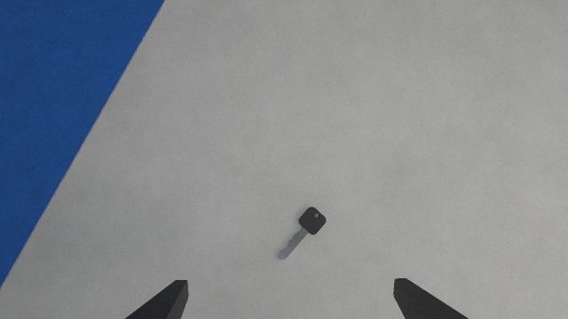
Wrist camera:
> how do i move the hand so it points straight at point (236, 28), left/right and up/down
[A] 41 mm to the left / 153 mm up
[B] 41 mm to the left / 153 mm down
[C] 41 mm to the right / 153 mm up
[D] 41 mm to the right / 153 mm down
A
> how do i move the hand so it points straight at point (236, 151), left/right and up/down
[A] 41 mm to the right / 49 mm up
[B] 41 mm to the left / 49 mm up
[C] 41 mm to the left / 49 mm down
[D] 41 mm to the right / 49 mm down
B
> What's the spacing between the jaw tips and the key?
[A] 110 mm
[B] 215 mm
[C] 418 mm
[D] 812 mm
A
